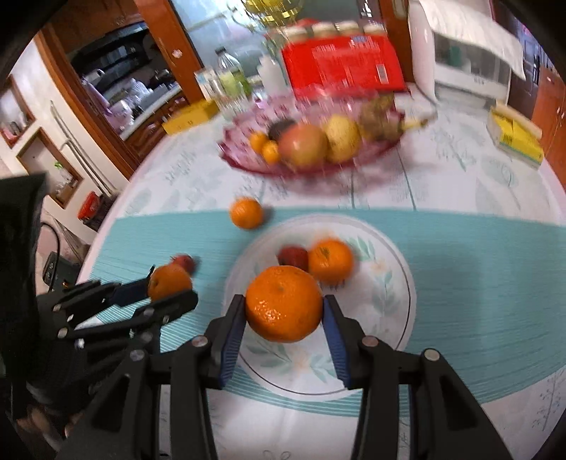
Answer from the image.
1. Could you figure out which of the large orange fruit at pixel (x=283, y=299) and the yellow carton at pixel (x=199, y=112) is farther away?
The yellow carton
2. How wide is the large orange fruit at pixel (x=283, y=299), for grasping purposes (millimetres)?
~42 millimetres
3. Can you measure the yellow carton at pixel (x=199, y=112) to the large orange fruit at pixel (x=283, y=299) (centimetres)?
~63.1 centimetres
